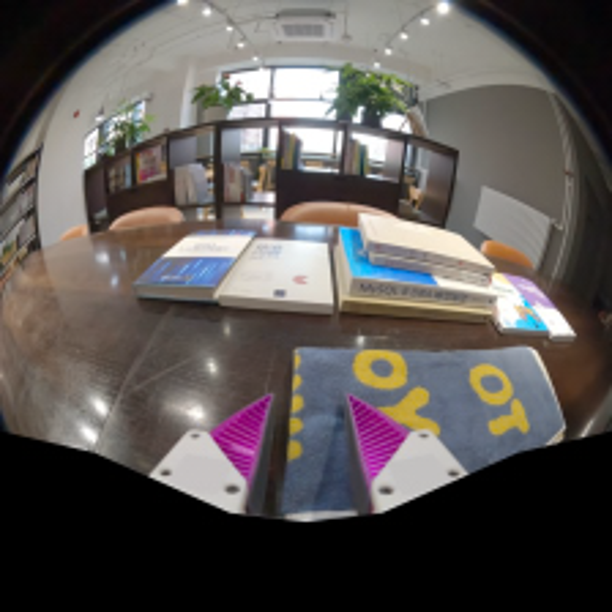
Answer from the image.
As seen in the photo, which lies farther from the camera: the surface at (228, 307) or the surface at (465, 181)?
Answer:
the surface at (465, 181)
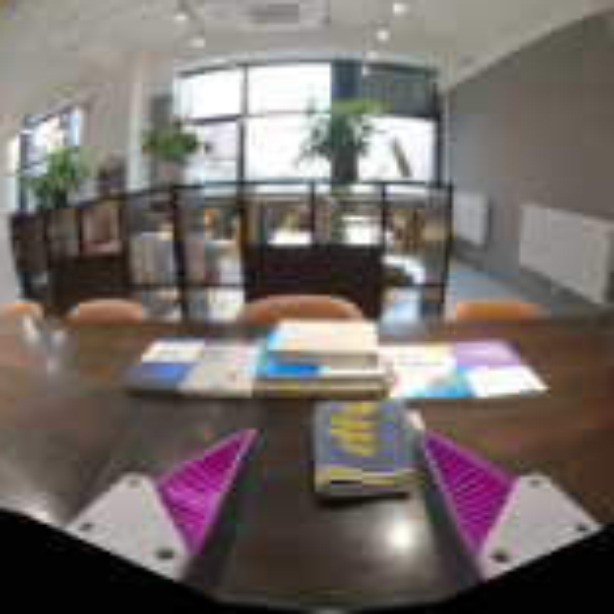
As seen in the photo, which lies farther from the camera: the surface at (576, 399) or the surface at (509, 45)?
Answer:
the surface at (509, 45)
